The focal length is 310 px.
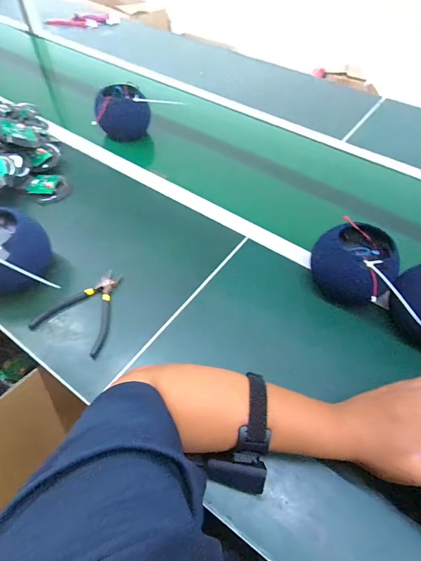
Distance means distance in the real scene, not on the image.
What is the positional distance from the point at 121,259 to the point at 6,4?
1905mm

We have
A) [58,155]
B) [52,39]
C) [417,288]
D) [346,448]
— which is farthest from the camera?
[52,39]

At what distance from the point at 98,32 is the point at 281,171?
47.63 inches

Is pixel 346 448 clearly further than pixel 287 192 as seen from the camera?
No

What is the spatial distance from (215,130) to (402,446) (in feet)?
3.25

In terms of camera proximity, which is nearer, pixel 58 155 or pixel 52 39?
pixel 58 155

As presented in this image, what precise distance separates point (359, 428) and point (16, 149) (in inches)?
31.23

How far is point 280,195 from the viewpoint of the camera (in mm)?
956

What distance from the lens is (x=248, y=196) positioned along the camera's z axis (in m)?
1.05

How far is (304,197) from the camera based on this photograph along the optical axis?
0.91 m

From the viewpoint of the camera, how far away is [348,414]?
335 mm

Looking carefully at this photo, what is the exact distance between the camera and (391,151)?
1.33 metres

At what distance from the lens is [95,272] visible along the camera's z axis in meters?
0.58

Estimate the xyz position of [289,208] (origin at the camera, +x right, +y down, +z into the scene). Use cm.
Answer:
(24.6, -22.3, 96.0)

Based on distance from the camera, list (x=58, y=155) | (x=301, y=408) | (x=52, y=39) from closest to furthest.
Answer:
(x=301, y=408), (x=58, y=155), (x=52, y=39)

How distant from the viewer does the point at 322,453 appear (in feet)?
1.11

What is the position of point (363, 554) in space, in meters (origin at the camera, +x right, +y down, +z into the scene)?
(0.170, 0.303, 0.331)

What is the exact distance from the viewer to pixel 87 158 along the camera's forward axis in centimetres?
75.0

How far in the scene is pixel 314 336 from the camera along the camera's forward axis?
1.833ft

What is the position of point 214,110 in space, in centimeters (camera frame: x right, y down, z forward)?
(1.4, -54.2, 100.7)

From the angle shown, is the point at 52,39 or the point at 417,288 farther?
the point at 52,39

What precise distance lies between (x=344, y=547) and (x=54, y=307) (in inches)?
19.66

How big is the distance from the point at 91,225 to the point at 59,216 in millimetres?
64
